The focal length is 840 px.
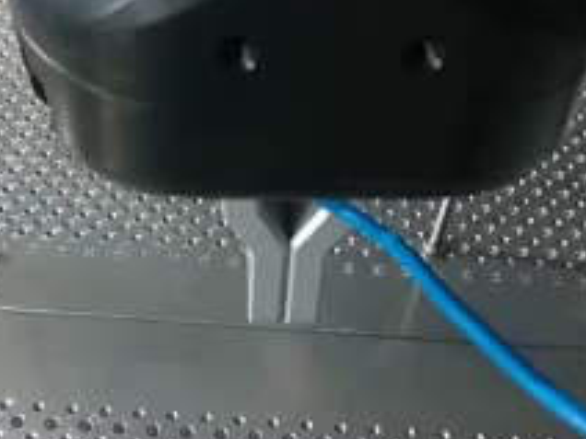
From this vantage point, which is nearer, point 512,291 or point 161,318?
point 161,318

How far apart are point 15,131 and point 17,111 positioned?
0.024 meters

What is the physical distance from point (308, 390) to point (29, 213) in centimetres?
24.1

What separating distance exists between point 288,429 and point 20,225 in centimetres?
24.2

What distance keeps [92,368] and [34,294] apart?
7.3cm

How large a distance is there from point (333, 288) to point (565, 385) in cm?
15.5

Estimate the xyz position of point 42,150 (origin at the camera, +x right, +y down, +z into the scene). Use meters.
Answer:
(-0.192, -0.053, 0.636)

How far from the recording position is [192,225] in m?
0.594

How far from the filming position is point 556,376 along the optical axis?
534 millimetres

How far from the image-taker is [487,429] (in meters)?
0.502

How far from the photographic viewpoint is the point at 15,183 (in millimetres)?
609

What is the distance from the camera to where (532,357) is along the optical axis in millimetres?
542

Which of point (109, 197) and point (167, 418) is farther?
point (109, 197)

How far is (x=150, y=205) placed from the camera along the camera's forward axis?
1.988ft

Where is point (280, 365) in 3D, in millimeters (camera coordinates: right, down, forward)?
(-8, 91, 520)

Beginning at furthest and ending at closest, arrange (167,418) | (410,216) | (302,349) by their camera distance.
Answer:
(410,216)
(302,349)
(167,418)

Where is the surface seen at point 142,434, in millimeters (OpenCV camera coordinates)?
(-87, 125, 477)

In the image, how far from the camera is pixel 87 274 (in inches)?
21.87

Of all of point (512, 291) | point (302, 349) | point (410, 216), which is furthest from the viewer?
point (410, 216)

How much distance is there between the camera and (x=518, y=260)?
0.597 meters

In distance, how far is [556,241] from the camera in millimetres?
614

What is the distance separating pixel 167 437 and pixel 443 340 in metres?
0.188
